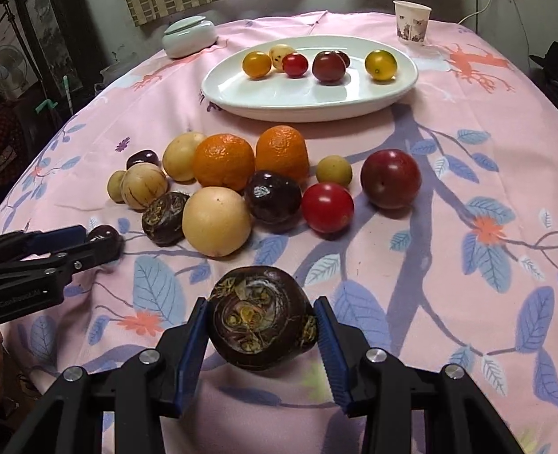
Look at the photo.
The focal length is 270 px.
- spatial distance the spot at pixel <160, 123> to the spot at pixel <370, 195> (centimetres): 28.1
- the spot at pixel <160, 123> depth (from camera) (centimetres): 31.2
- the spot at pixel <468, 253> depth estimate (centimetres): 14.0
- the spot at pixel <143, 430> or the spot at pixel <325, 210> farther away: spot at pixel <325, 210>
- deeper object, the spot at pixel <370, 195> vs the spot at pixel <240, 302>: spot at pixel <370, 195>
- the spot at pixel <65, 149> distance from viewpoint (centimetres): 34.9
- point-to-point distance the spot at pixel <240, 302>–the spot at pixel <325, 210> (centimetres): 7.5
